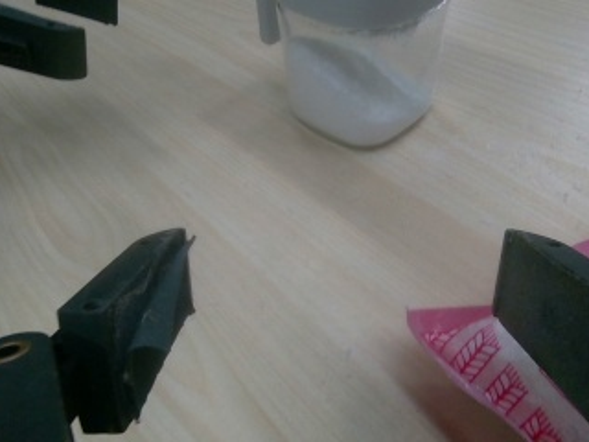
Question: Where in the image can you see the bag? Not visible? Then just say "null".
Answer: (488,369)

Question: Estimate the distance that separates pixel (264,188) and the jug located at (361,76). (in centimeters) Roughly is fine. Not visible? Then just say "null".
Answer: 7 cm

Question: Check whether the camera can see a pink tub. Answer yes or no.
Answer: no

